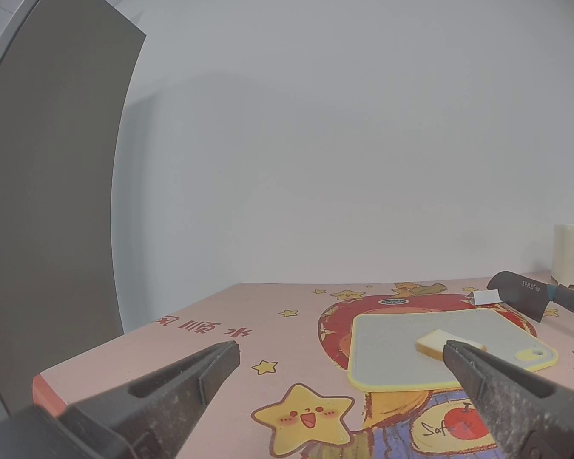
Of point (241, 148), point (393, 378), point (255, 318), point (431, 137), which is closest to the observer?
point (393, 378)

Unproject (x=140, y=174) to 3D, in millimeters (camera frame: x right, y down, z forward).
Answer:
(-582, -212, 826)

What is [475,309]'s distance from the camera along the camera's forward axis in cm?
30.1

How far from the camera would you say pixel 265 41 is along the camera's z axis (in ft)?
2.298

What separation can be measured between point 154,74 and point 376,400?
1270 mm

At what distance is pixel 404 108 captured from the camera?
57.4cm

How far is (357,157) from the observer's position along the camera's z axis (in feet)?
2.013

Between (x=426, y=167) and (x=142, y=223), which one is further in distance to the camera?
(x=142, y=223)

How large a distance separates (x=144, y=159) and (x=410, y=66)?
39.95 inches

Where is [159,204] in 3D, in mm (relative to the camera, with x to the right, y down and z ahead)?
(-469, -93, 794)

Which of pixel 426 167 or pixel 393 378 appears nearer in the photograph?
pixel 393 378

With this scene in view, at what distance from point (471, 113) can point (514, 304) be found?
0.599 m

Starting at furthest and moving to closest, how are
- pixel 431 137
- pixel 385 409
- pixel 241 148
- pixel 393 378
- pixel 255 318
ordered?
pixel 241 148, pixel 431 137, pixel 255 318, pixel 393 378, pixel 385 409

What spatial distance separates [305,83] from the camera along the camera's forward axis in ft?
2.160

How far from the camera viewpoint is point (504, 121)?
1.571ft

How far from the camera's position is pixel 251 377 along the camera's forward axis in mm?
222

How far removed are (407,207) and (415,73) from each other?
0.449 metres

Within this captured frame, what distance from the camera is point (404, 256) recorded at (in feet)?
1.868

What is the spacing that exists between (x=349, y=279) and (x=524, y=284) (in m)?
0.432

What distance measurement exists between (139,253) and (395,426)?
958 mm

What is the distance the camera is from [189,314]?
1.405ft

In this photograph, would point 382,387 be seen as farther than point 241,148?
No

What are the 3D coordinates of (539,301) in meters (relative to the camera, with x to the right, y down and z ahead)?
(0.380, 0.113, 0.199)
